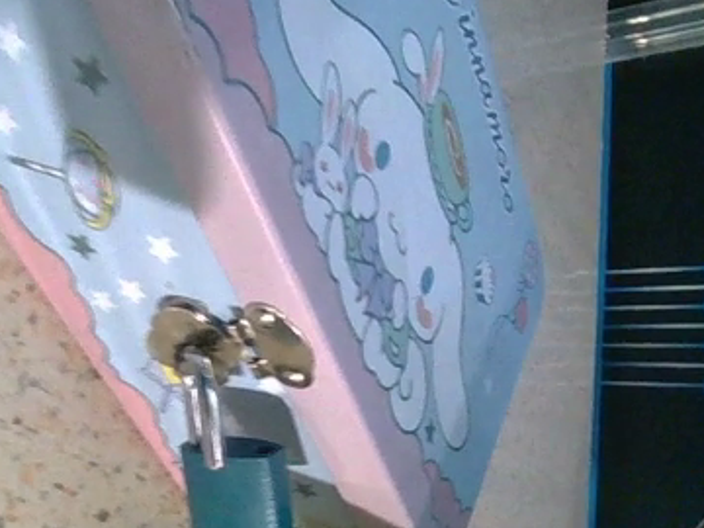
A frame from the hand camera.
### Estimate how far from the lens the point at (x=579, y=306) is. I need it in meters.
0.640

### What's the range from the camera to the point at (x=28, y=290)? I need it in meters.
0.174

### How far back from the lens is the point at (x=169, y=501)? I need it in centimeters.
21.0

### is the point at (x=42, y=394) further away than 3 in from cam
Yes

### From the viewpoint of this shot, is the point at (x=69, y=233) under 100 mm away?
No

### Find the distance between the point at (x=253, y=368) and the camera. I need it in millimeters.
156

